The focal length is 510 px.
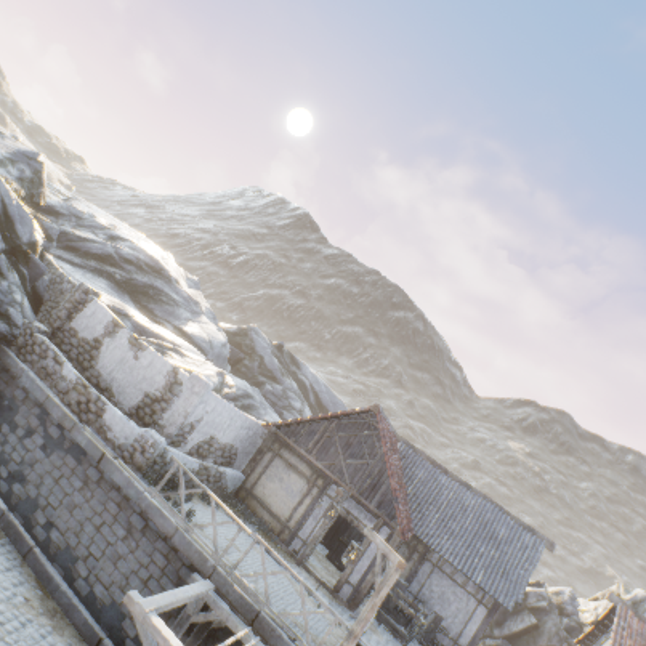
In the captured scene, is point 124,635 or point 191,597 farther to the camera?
point 124,635

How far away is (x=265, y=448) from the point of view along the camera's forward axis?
19935 millimetres

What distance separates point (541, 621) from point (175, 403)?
2489 centimetres

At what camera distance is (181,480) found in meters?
13.9

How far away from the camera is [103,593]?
13.2 m

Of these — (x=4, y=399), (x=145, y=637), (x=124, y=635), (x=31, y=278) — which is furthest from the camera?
(x=31, y=278)

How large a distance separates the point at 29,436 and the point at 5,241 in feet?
24.8

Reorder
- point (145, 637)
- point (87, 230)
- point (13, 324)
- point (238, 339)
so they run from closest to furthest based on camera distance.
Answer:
point (145, 637) → point (13, 324) → point (87, 230) → point (238, 339)

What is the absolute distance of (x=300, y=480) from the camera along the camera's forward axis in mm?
19313

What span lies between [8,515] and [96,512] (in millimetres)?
2563

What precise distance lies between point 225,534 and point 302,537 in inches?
155

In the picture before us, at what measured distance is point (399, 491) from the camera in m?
19.7

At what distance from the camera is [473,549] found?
73.3 feet

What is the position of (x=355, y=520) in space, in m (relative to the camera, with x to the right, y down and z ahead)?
(1.02, 6.81, 18.55)

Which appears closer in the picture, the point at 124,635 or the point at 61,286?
the point at 124,635

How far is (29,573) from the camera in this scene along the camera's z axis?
523 inches

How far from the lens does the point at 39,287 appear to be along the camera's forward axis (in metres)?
19.2

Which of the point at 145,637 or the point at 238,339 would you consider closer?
the point at 145,637

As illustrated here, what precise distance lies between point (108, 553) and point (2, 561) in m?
2.60

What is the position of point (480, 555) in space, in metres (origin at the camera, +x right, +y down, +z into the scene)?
(6.22, 9.32, 22.13)

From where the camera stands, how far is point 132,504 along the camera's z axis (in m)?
14.1

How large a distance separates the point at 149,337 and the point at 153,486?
433 inches

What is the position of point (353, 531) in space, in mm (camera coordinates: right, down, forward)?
(1148, 8601, 22190)
